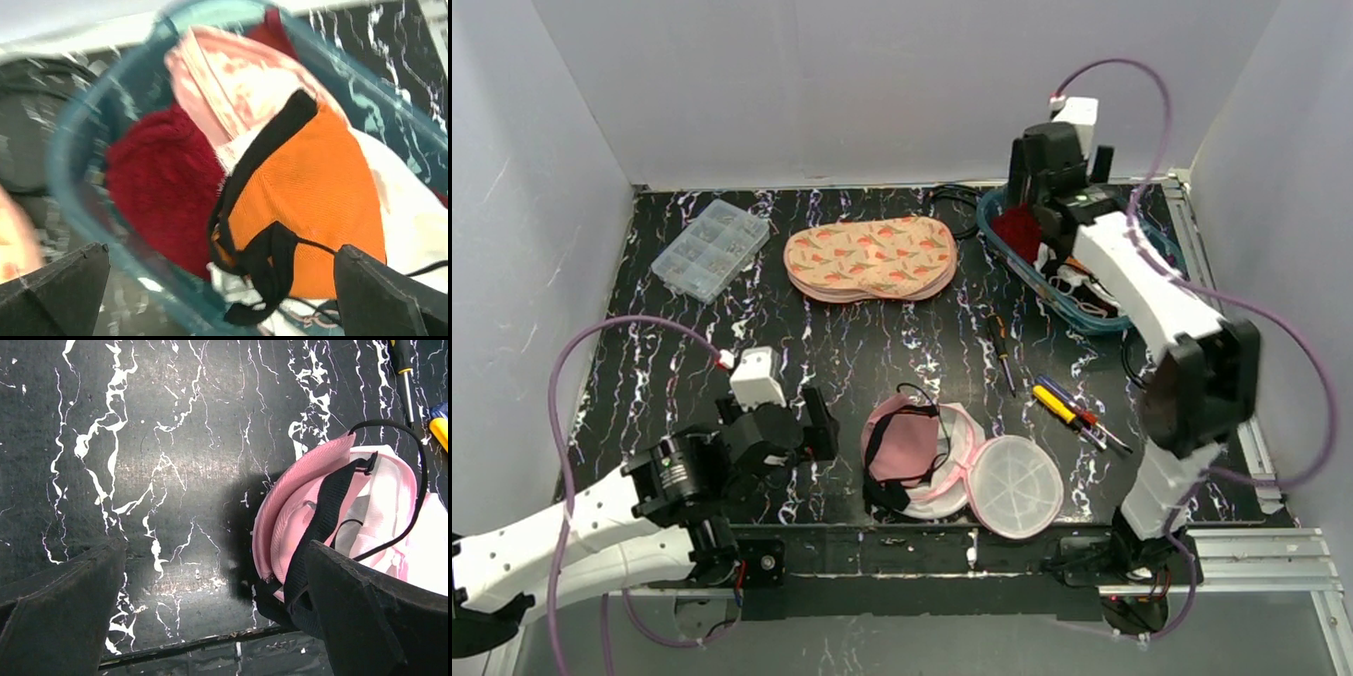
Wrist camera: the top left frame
Give the lateral move that would center the gripper on the basket at (x=217, y=0). Tell me briefly. Maybe 0.8cm to the left.
Work out how far the basket at (x=217, y=0) is from the camera's viewpoint. Tell me briefly. 34.6cm or so.
